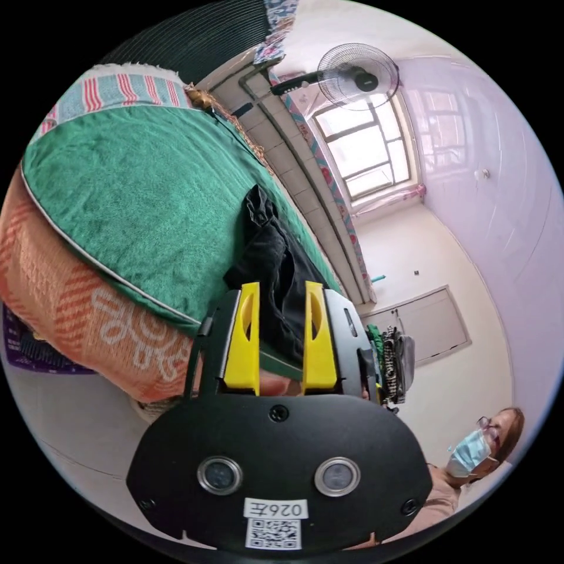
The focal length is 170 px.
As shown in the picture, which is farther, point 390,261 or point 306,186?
point 390,261

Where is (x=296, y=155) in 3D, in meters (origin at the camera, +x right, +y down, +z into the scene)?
(0.156, -1.455, 1.490)

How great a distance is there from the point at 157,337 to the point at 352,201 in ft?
19.008

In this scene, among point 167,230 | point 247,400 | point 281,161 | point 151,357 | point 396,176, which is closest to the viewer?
point 247,400

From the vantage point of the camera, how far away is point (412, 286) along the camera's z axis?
3616 mm

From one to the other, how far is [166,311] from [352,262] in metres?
3.122

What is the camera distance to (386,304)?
3.836 metres

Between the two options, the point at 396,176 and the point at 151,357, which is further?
the point at 396,176

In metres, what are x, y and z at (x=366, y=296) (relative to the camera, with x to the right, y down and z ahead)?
(2.148, 0.233, 3.923)

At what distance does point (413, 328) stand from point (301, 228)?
3.941 m

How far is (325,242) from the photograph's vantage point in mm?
2544

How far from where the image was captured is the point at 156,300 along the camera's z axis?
0.639ft

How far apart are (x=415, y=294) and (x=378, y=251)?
5.672 ft

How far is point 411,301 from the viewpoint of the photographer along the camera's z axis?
346.5cm

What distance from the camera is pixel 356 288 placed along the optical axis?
361.0 cm

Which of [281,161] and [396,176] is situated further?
[396,176]

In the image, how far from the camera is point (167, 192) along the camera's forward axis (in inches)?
10.06

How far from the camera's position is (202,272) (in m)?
0.294

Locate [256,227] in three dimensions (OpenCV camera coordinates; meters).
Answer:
(-0.082, -0.186, 0.489)

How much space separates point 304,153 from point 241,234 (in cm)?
169.0

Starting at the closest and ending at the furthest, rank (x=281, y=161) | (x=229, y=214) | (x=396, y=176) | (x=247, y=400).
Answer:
(x=247, y=400) < (x=229, y=214) < (x=281, y=161) < (x=396, y=176)

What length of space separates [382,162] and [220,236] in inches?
222.74

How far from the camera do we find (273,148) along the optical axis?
142.0 centimetres
